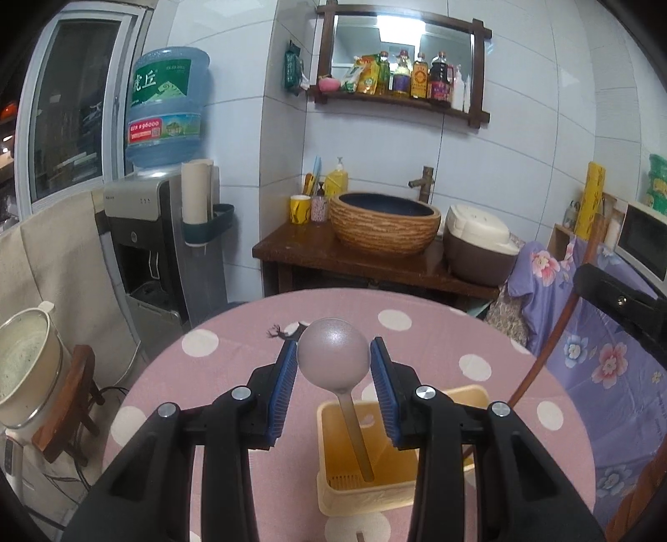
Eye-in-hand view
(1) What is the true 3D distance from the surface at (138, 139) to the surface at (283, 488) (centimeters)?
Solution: 84.3cm
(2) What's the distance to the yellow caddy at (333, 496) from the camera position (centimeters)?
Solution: 11.0cm
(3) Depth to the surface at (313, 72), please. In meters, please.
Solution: 0.839m
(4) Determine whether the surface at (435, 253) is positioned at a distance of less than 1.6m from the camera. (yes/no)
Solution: yes
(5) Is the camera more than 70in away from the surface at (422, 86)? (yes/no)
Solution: no
